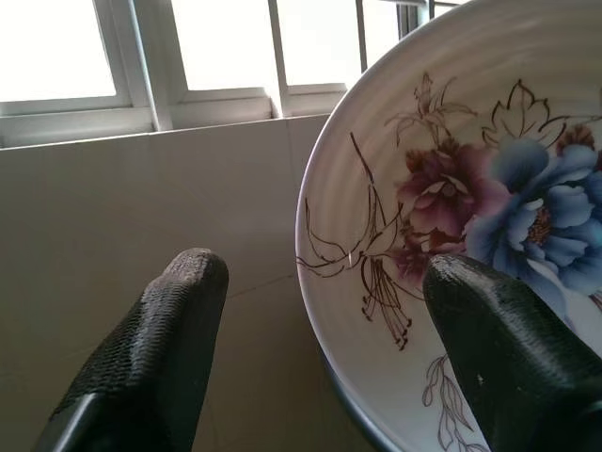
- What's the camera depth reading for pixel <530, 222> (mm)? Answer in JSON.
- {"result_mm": 167}
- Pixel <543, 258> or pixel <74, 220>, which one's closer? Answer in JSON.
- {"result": "pixel <543, 258>"}
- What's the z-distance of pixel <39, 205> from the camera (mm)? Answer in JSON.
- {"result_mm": 376}
